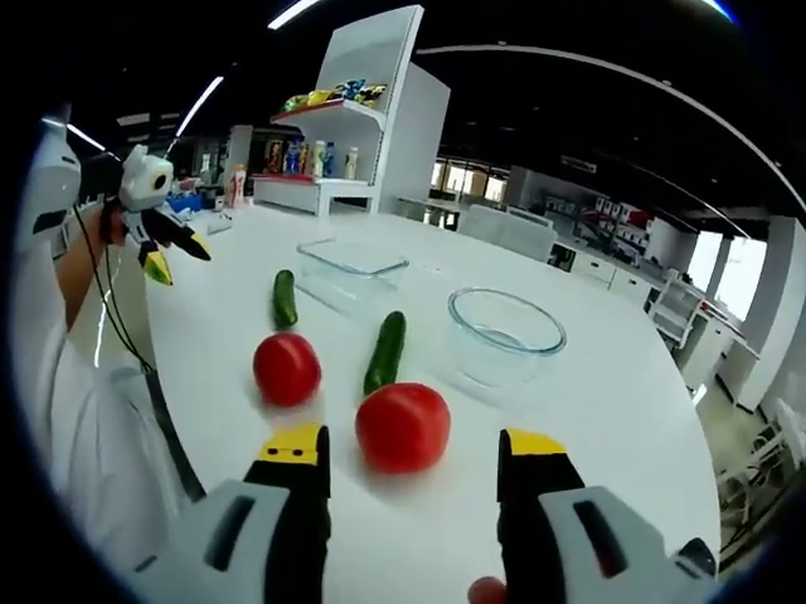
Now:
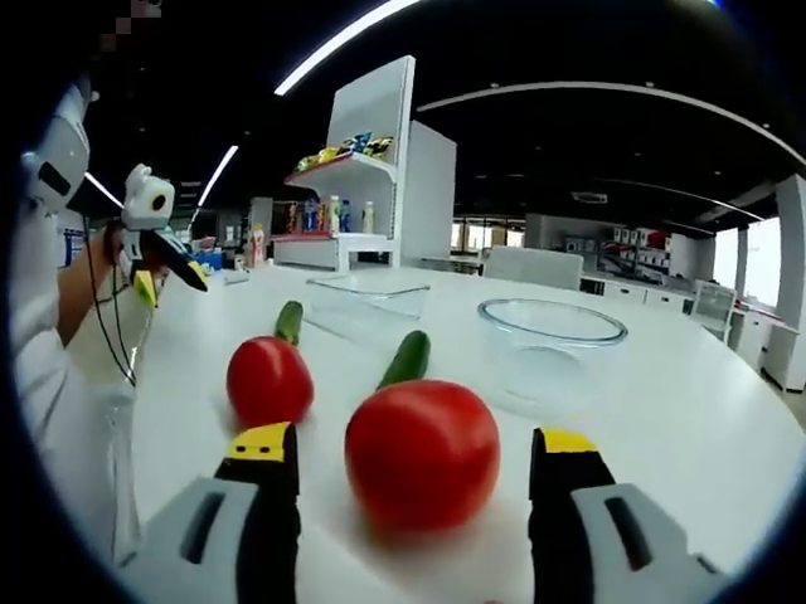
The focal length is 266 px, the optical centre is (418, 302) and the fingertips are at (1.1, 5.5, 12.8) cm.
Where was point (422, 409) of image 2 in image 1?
[407, 409]
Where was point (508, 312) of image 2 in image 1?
[473, 307]
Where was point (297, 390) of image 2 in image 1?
[311, 376]
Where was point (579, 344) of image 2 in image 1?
[524, 351]
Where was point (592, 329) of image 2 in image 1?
[539, 334]
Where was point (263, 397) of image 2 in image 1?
[287, 386]
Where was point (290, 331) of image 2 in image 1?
[290, 308]
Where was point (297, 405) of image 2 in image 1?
[311, 386]
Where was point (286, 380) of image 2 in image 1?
[304, 371]
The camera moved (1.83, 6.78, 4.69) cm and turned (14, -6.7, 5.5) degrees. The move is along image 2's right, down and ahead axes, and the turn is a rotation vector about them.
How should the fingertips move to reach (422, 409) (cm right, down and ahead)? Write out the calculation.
Same point in image 1: (407, 409)
Lens distortion: too large to triangulate
Depth ~ 9.8 cm
Right of the camera ~ 0.2 cm
Down from the camera ~ 4.2 cm
From the fingertips = (right, down, depth) - fingertips = (0.2, 4.2, 9.8) - (1.1, 5.5, 12.8) = (-0.9, -1.3, -3.0) cm
Between the fingers? maybe
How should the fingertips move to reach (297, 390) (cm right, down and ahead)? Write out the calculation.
Same point in image 1: (311, 376)
Lens distortion: significant, but it mostly cancels in the depth
Corrected for the turn = (311, 376) rotated by (-14, 6.7, -5.5) degrees = (347, 458)
Parallax in y = 458 - 390 = 68 px
Pixels from centre = 458 - 302 = 156 px
Depth = (focal length * move down - pixels from centre * move ahead) / parallax = (266 * 6.78 - 156 * 4.69) / 68 = (1803.48 - 731.64) / 68 = 1071.84 / 68 = 15.8 cm
Right of the camera ~ -8.1 cm
Down from the camera ~ 5.9 cm
From the fingertips = (right, down, depth) - fingertips = (-8.1, 5.9, 15.8) - (1.1, 5.5, 12.8) = (-9.2, 0.4, 3.0) cm
Between the fingers? no
